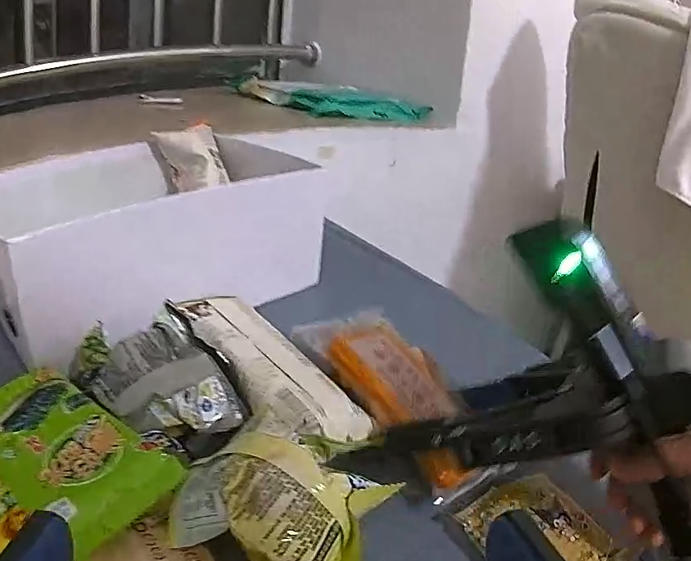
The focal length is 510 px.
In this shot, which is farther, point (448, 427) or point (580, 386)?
point (448, 427)

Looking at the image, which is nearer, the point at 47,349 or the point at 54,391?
the point at 54,391

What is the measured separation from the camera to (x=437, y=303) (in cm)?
50.8

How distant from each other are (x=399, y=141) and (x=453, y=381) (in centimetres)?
48.4

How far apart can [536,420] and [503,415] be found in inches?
1.08

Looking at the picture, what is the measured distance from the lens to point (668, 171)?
1.901 ft

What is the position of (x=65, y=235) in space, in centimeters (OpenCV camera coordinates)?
(-17.6, -3.5, 28.7)

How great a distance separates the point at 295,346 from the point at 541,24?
2.921 ft

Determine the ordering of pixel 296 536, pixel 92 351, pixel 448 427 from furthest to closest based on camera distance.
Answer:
pixel 92 351
pixel 448 427
pixel 296 536

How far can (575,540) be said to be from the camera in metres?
0.243

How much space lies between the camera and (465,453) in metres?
0.223

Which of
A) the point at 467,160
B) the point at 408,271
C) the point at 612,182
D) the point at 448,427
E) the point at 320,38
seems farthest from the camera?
the point at 320,38

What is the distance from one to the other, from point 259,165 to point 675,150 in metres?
0.544

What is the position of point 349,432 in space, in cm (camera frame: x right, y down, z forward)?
(0.3, 8.8, 28.5)

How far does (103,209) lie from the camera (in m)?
0.496

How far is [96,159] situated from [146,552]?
16.28 inches

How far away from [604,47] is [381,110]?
0.384m

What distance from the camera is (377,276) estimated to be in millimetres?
541

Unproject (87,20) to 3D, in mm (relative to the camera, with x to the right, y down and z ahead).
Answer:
(-461, -520, 780)

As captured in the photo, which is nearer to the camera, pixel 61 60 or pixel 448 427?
pixel 448 427

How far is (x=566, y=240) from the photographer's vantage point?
20.6 cm

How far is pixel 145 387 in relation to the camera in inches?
10.02

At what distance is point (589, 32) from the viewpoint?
0.655 m
